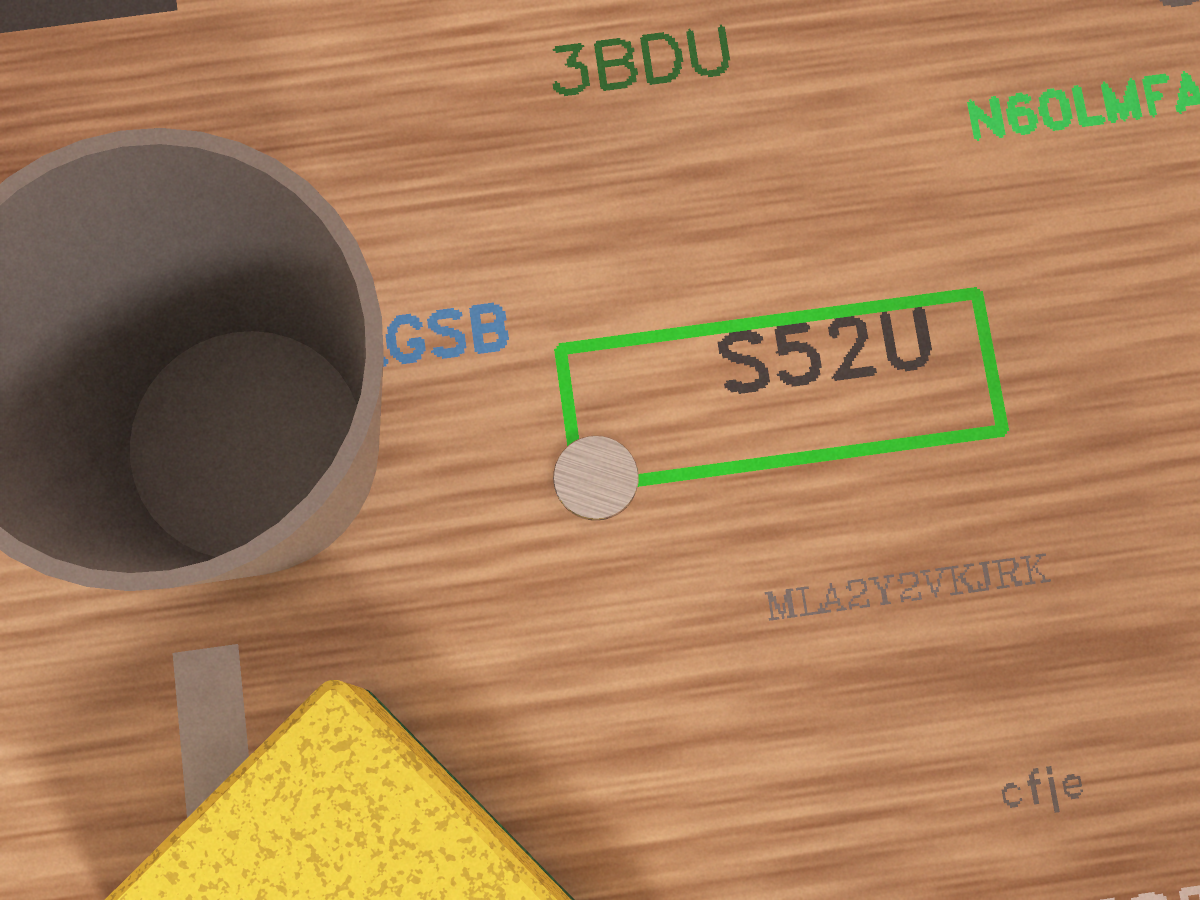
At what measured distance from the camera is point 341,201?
372 mm

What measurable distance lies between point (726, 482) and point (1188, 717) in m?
0.110

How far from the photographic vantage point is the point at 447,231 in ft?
1.215

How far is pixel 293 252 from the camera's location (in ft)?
1.024

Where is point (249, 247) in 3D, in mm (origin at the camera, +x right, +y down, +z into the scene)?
(-68, -40, 320)

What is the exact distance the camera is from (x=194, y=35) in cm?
37.9

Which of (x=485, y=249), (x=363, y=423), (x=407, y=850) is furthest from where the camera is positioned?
(x=485, y=249)

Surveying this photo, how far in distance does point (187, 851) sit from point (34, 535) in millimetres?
69

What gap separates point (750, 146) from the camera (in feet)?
1.226

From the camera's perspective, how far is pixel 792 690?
35.0 cm

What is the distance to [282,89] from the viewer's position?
1.236 ft

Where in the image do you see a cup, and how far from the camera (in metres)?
[180,364], 0.360 metres

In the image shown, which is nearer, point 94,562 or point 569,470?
point 94,562

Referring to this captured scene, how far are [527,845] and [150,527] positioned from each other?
0.341 feet

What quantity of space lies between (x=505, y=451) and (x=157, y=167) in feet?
0.336

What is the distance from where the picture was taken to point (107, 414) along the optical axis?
0.346m

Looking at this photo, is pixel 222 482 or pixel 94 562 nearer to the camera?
pixel 94 562

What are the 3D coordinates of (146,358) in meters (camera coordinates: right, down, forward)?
(-0.097, -0.020, 0.352)
